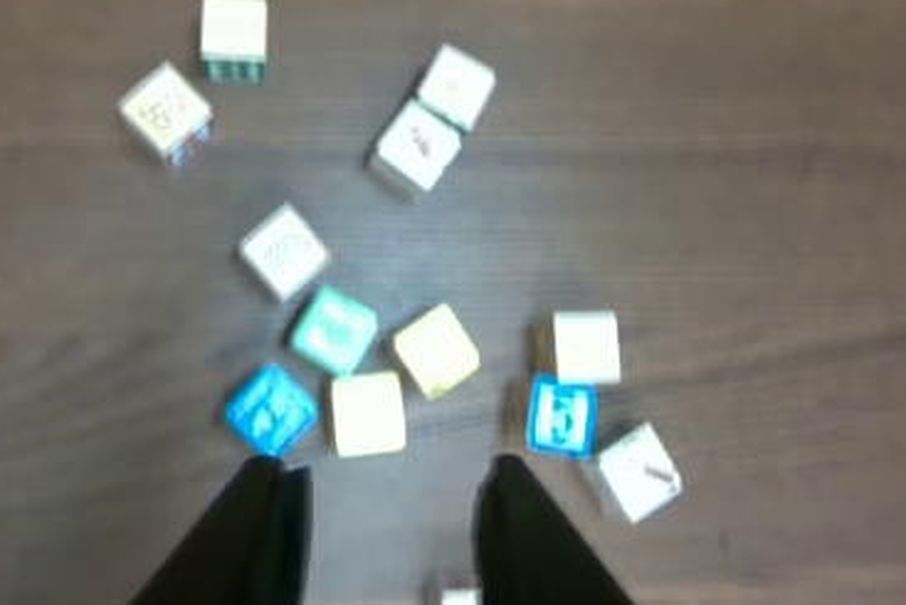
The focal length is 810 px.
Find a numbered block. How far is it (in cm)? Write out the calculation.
Location: (272, 411)
Edges: (245, 440), (299, 386)
Size in pixels = √((299 - 245)² + (440 - 386)²) = 76 px
Actual size ≈ 3.2 cm
Depth = focal length · actual size / size in pixels = 810 · 3.2 / 76 = 34.1 cm
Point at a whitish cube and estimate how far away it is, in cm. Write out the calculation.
Location: (457, 80)
Edges: (427, 70), (485, 103)
Size in pixels = √((485 - 427)² + (103 - 70)²) = 67 px
Actual size ≈ 3.2 cm
Depth = focal length · actual size / size in pixels = 810 · 3.2 / 67 = 38.7 cm
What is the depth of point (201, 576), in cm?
6.4
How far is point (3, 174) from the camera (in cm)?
37.2
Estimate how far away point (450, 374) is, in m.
0.355
